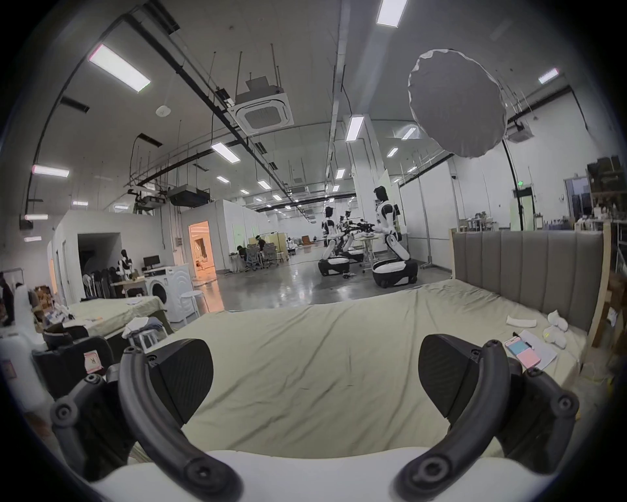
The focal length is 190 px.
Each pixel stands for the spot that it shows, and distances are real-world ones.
Operator: Tell me the distance between the spot at (218,209) and the spot at (427,177).
Robot: Somewhere around 7.46 metres.
Operator: Give the depth of the spot at (229,292) relative to the camera.
Robot: 4.12 metres, roughly.
Operator: Is it the case that the spot at (166,151) is closer to the camera than the spot at (216,148)? Reply YES or NO.
Robot: NO
